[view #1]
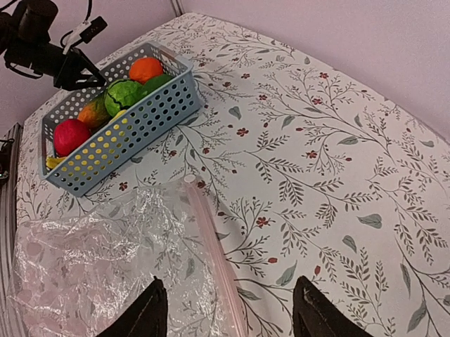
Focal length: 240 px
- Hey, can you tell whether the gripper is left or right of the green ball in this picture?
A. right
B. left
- A. right
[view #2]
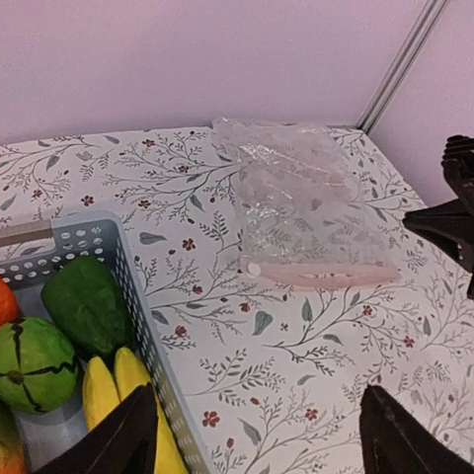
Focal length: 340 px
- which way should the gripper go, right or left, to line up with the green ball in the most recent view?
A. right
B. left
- B. left
